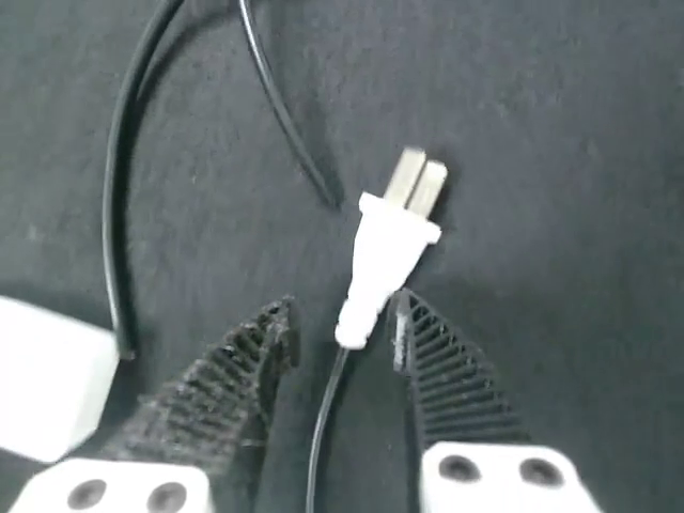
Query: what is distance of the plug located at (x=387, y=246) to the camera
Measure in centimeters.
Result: 13.4 centimeters
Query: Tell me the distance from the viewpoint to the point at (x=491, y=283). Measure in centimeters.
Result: 14.1 centimeters
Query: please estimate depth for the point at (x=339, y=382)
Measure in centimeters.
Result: 14.1 centimeters
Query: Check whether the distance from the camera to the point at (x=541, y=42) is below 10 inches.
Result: yes
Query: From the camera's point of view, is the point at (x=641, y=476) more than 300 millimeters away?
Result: no
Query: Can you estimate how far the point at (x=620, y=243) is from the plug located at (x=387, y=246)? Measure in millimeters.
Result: 68 millimeters
